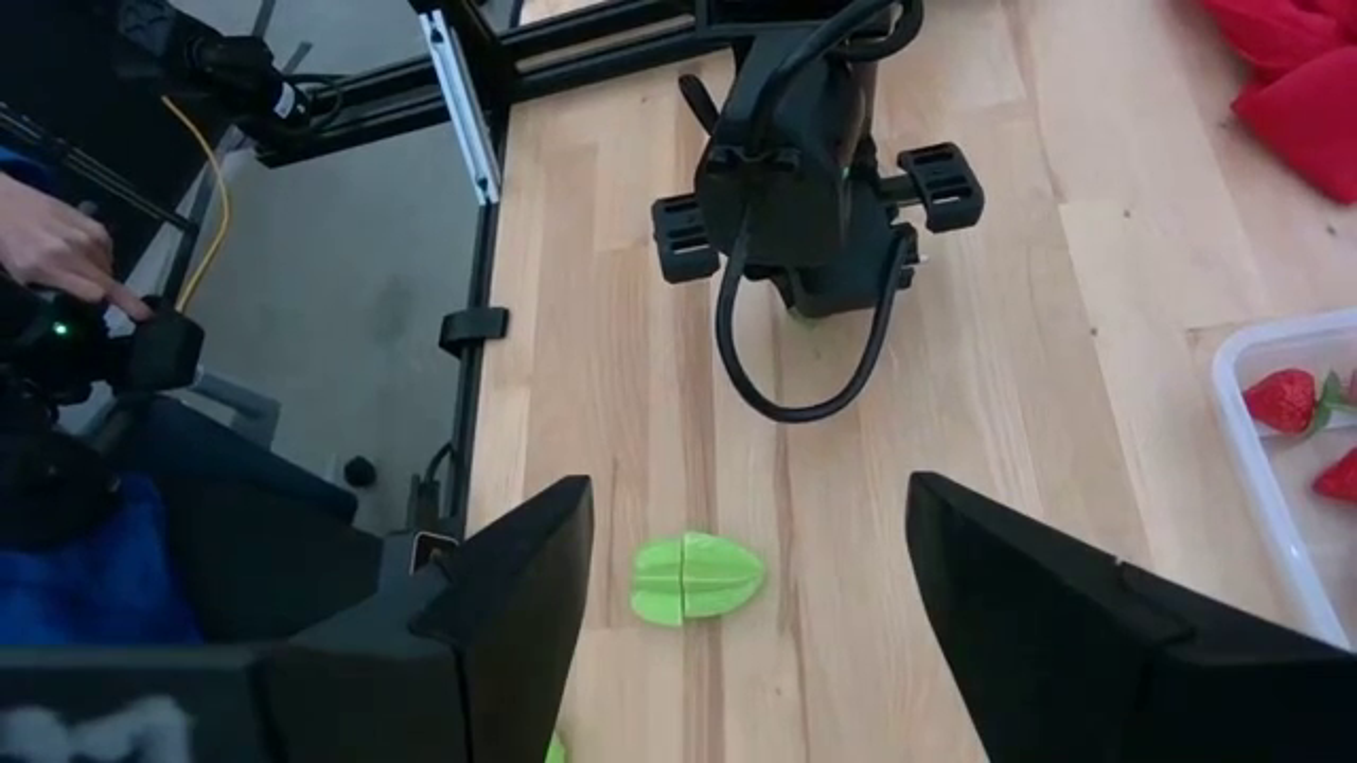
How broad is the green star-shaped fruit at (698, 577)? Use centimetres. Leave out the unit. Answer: 5.0
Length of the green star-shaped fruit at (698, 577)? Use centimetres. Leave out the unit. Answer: 7.8
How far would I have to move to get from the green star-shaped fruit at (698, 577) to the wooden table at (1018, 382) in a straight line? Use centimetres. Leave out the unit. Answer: 22.3
